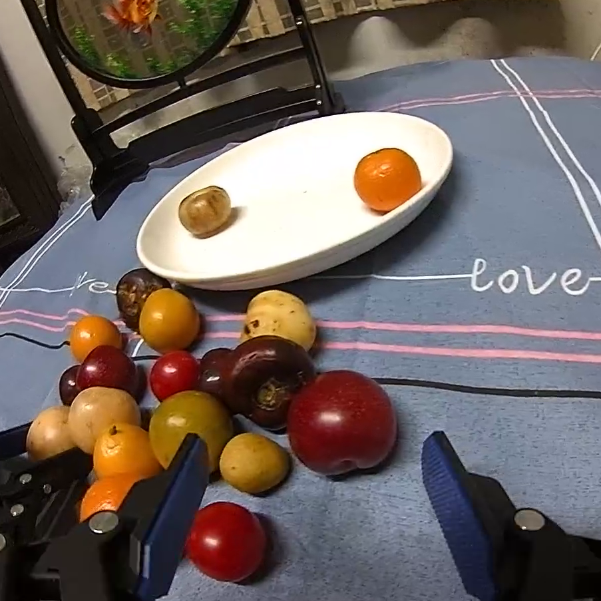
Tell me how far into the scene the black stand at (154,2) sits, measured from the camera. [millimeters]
It's about 340 mm away.
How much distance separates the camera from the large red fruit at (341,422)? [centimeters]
It's roughly 14.0 cm from the lens.
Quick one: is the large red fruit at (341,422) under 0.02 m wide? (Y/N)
N
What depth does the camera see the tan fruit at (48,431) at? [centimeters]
Around 19.3 cm.
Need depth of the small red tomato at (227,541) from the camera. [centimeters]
Close to 12.9 cm.
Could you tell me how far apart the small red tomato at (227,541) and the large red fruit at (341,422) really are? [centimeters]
approx 6.0 cm
